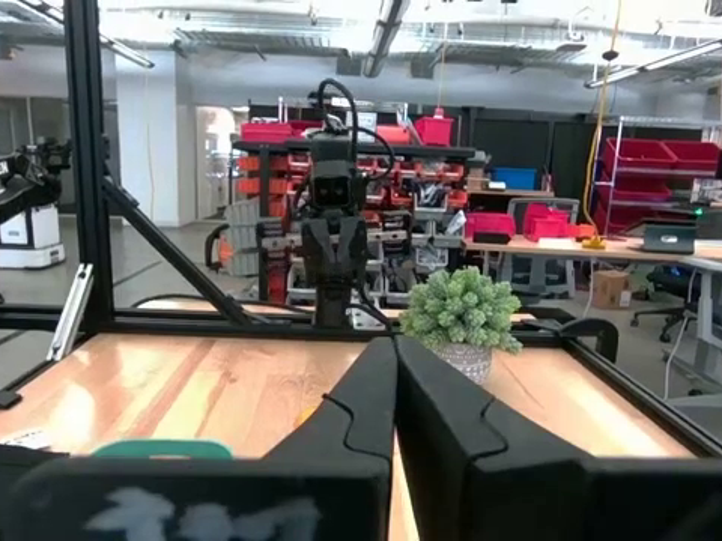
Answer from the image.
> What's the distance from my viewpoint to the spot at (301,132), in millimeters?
2448
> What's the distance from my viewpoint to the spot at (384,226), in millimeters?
603
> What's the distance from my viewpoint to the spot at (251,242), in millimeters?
2641
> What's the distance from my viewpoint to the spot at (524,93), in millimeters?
4620
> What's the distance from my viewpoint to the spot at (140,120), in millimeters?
4709
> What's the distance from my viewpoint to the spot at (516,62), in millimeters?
4544
